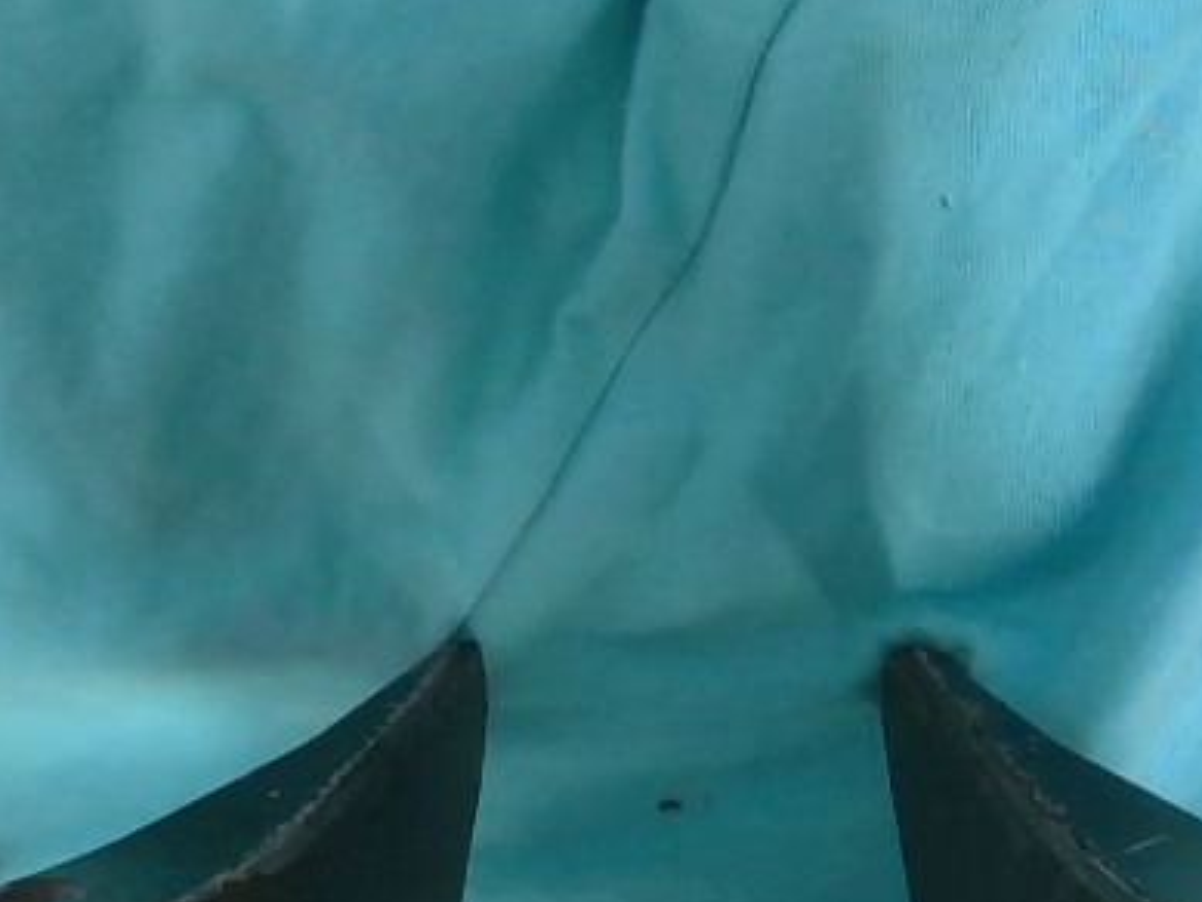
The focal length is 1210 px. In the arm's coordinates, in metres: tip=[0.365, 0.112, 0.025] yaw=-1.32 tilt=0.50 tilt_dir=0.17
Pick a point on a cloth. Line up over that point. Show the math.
Cloth: pixel (696, 242)
Spot straight below the gripper: (684, 672)
Error right in the image ≈ 0.001 m
Error up in the image ≈ 0.053 m
Image right, in the arm's axes = (cos(yaw), sin(yaw)) = (cos(-1.32), sin(-1.32)) = (0.248, -0.969)
Image up, in the arm's axes = (-sin(yaw), cos(yaw)) = (0.969, 0.248)
Move = error right · image right + error up · image up = 0.001 · (0.248, -0.969) + 0.053 · (0.969, 0.248) = (0.052, 0.012) m
Target = tip + move = (0.365, 0.112) + (0.052, 0.012) = (0.417, 0.124) m
Length of the move = √(0.052² + 0.012²) = 0.053 m
Already lined up (within 0.02 m)? 0.053 ≥ 0.02, so no
